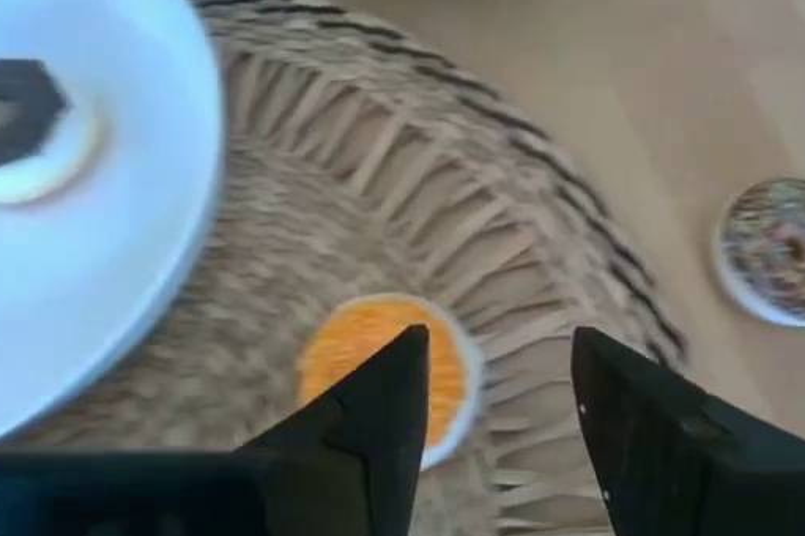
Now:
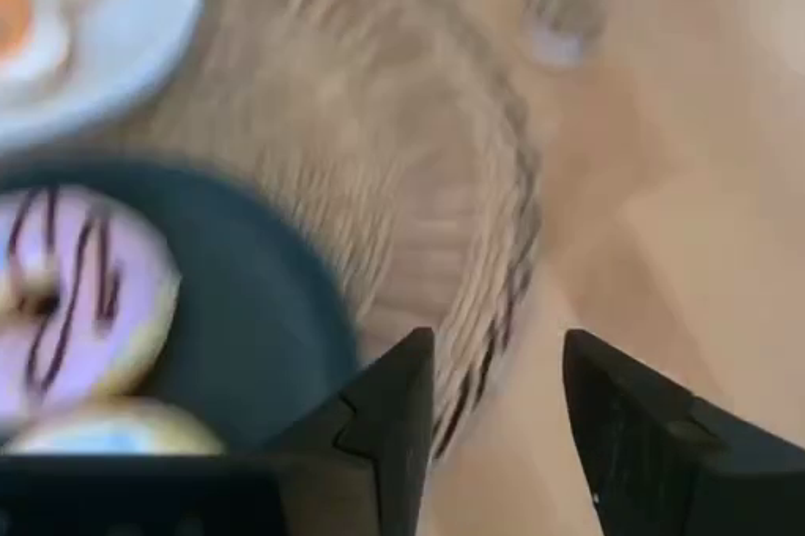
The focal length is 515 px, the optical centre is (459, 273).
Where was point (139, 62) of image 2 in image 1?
[104, 325]
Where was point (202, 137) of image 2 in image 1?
[193, 431]
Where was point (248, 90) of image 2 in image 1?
[271, 350]
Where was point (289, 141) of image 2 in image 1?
hidden
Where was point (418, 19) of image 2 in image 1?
[546, 234]
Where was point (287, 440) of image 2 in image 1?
on the gripper
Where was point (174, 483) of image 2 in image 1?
on the gripper
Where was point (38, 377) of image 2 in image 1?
out of view
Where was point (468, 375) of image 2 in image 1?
out of view
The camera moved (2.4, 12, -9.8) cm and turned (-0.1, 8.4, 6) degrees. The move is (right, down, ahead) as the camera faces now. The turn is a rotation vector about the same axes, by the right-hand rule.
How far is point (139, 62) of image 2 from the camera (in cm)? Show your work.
In image 1: (104, 325)
Lens distortion: small
With the camera's turn undone = (104, 325) rotated by (0.1, -8.4, -6) degrees = (-12, 376)
Shift in y = 376 - 62 = 314 px
Pixels from centre = 376 - 273 = 103 px
Depth = (focal length × move down - pixels from centre × move ahead) / shift = (515 × 12 - 103 × (-9.8)) / 314 = (6180 - (-1009.4)) / 314 = 7189.4 / 314 = 22.9 cm
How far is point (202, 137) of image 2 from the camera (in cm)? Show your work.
In image 1: (193, 431)
Lens distortion: small
With the camera's turn undone = (193, 431) rotated by (0.1, -8.4, -6) degrees = (110, 478)
Shift in y = 478 - 137 = 341 px
Pixels from centre = 478 - 273 = 205 px
Depth = (focal length × move down - pixels from centre × move ahead) / shift = (515 × 12 - 205 × (-9.8)) / 341 = (6180 - (-2009)) / 341 = 8189 / 341 = 24.0 cm
